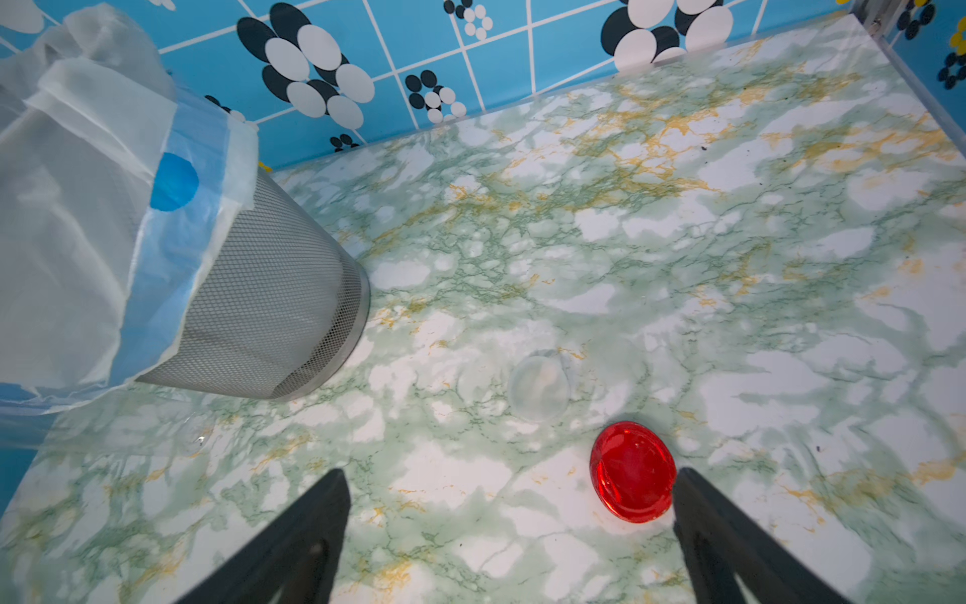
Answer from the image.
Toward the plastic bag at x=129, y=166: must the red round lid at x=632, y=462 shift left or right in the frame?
Left
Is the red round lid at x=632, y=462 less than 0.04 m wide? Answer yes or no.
No
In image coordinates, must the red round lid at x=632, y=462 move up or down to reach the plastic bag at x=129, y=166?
Up
